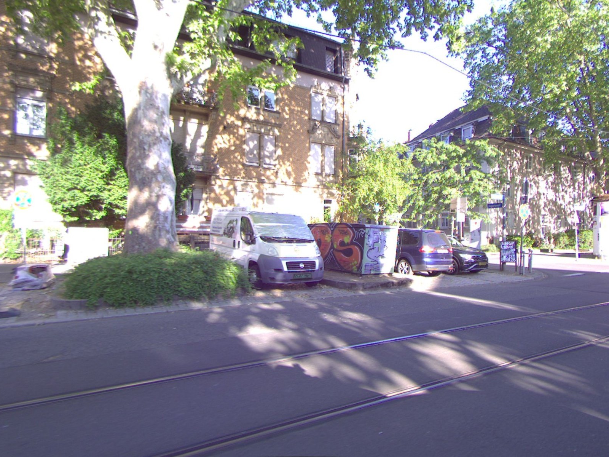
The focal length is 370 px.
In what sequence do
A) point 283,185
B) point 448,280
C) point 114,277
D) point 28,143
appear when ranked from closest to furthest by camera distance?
1. point 114,277
2. point 448,280
3. point 28,143
4. point 283,185

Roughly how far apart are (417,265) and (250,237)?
6.15 m

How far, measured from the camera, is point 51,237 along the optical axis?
1536cm

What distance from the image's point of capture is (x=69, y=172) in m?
14.8

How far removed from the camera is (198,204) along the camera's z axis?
2211cm

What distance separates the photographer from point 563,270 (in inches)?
645

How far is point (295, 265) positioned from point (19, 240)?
1215 cm

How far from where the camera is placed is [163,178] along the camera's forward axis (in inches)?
372

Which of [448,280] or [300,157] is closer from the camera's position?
[448,280]

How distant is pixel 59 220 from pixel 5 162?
15.3 ft

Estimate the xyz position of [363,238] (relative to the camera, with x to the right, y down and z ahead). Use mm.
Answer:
(1801, 307, 11413)

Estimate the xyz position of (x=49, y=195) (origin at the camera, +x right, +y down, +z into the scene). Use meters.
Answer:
(-9.97, -1.24, 14.66)

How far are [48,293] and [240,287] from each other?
4.14 m

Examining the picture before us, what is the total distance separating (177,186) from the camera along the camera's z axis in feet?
54.9

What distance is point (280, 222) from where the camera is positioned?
35.9 feet

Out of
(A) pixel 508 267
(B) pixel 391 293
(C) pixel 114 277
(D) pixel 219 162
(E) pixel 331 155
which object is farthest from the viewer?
(E) pixel 331 155

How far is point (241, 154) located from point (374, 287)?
49.0ft

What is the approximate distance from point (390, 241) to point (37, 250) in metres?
14.0

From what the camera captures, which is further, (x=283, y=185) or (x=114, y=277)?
(x=283, y=185)

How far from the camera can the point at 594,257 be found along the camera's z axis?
22.8 metres

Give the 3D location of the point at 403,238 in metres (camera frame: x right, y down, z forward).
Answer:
(3.43, 0.35, 13.03)

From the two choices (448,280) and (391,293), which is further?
(448,280)

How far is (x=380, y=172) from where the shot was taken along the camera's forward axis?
2378cm
